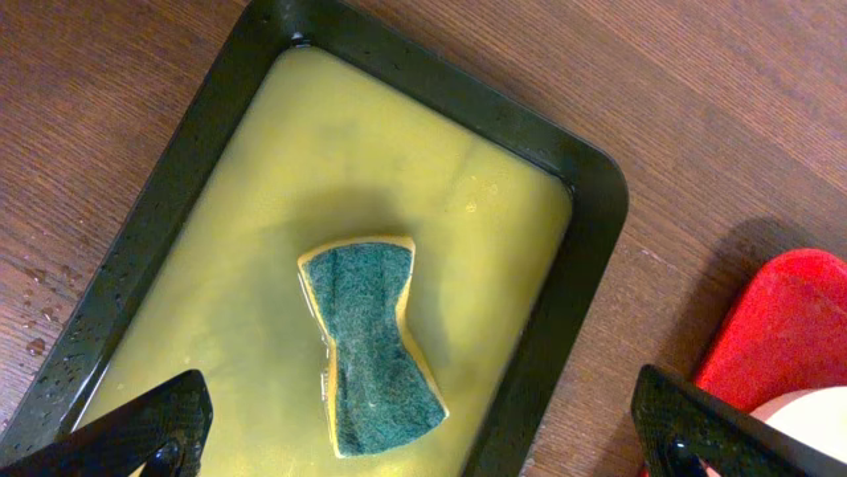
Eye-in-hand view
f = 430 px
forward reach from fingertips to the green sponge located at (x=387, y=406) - 63 mm
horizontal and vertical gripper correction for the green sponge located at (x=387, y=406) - Left 16 mm, down 73 mm
